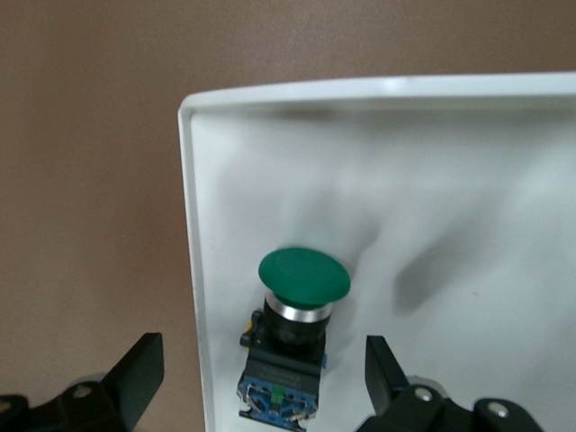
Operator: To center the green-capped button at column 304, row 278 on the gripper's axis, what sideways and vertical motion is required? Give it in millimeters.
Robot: right: 18 millimeters; up: 26 millimeters
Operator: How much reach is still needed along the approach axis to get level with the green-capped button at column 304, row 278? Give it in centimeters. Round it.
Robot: 2 centimeters
